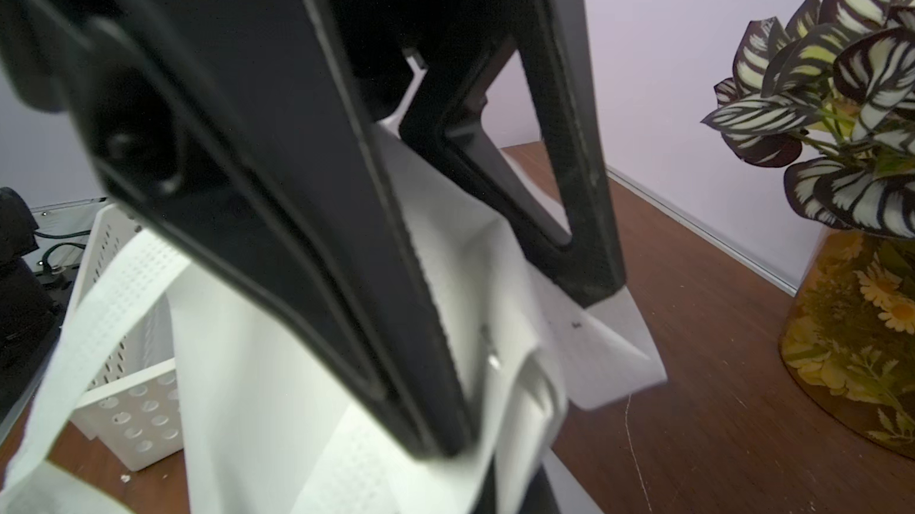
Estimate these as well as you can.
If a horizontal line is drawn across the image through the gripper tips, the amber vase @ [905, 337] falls above it.
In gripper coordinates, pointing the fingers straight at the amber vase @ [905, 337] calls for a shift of 27.7 cm right and 9.0 cm down.
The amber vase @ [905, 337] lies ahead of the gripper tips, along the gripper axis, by 14.3 cm.
